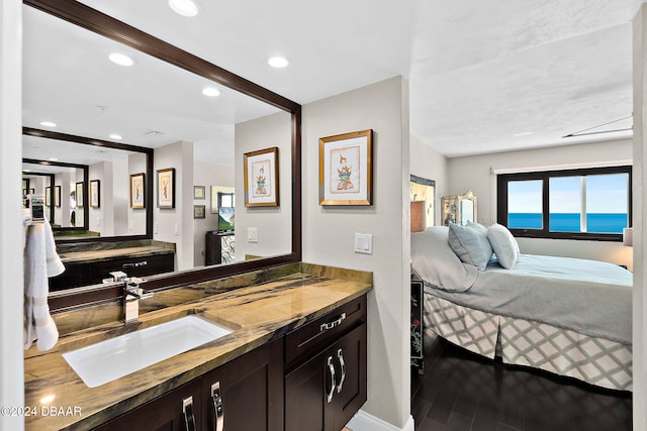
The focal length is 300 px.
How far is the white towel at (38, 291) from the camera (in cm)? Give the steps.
Endpoints: (43, 219), (43, 351)
Actual span ≈ 30.6 cm
Span in pixels = 351 - 219 = 132 px
Distance from the camera = focal length × actual span / span in pixels = 300 × 30.6 / 132 = 69.5 cm
